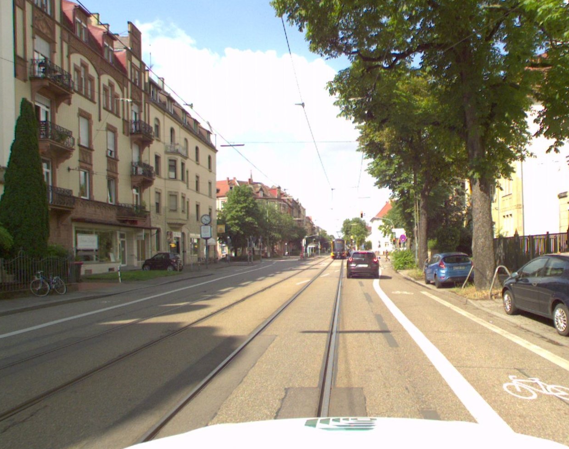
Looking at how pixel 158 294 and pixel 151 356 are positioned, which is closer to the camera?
pixel 151 356

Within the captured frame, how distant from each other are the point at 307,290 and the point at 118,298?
22.8 feet

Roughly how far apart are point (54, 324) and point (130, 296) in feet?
23.1

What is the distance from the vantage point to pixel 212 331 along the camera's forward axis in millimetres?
8664

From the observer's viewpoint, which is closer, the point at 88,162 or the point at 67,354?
the point at 67,354

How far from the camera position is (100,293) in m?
19.2

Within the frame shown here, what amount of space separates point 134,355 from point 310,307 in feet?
19.2

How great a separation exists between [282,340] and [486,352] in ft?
10.7

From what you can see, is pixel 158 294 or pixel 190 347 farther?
pixel 158 294

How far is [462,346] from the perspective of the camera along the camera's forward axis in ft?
22.0

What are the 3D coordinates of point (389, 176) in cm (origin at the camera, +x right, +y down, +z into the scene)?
(813, -357, 3332)

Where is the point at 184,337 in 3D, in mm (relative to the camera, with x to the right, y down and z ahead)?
(-1767, 2049, 8242)

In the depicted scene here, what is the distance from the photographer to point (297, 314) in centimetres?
1046

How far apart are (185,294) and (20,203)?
6931mm

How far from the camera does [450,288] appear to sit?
684 inches

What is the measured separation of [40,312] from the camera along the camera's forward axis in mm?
13454

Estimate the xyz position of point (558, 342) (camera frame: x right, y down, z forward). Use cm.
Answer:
(468, 198, 697)

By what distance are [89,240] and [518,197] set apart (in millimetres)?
33094

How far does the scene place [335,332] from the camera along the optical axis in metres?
7.97

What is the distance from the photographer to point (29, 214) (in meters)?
18.0

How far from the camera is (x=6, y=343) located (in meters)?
8.46

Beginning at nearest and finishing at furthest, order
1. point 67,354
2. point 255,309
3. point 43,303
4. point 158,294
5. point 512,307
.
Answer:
1. point 67,354
2. point 512,307
3. point 255,309
4. point 43,303
5. point 158,294

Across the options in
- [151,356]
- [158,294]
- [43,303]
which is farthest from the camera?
[158,294]
